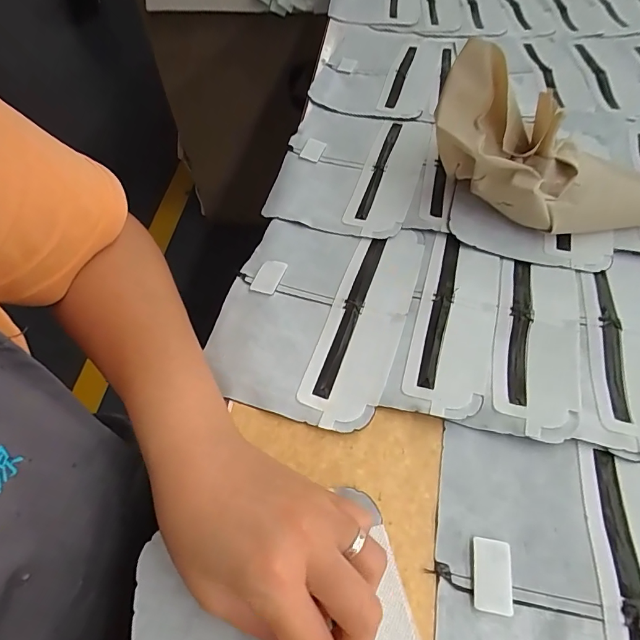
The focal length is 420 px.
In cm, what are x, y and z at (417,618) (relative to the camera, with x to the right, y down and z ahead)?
(4.8, 14.8, 21.1)

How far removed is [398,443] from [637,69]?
0.530 m

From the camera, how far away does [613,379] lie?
27.6 cm

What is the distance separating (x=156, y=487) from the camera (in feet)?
0.678

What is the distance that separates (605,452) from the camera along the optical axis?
0.251m

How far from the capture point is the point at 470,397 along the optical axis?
0.266 m

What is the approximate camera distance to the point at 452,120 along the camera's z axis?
32.8cm

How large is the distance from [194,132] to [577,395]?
1150 millimetres

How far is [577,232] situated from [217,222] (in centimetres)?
113.4

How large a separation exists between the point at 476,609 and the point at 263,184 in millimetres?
1107

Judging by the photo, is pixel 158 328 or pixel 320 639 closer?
pixel 320 639

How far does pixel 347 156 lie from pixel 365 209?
0.083m

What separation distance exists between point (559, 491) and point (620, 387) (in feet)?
0.283

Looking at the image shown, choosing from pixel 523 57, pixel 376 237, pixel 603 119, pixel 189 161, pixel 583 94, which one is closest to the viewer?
pixel 376 237

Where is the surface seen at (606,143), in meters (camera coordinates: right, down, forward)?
(0.280, -0.173, 0.415)

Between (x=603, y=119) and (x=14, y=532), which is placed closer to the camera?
(x=14, y=532)

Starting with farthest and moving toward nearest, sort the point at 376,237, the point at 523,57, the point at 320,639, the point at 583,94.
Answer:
the point at 523,57 → the point at 583,94 → the point at 376,237 → the point at 320,639

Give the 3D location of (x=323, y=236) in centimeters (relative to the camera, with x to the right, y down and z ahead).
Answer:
(0.3, -7.0, 35.4)

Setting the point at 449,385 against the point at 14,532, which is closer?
the point at 14,532

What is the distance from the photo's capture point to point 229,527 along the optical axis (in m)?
0.183

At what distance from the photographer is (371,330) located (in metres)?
0.299

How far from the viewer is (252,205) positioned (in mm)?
1227

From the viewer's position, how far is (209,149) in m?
1.156
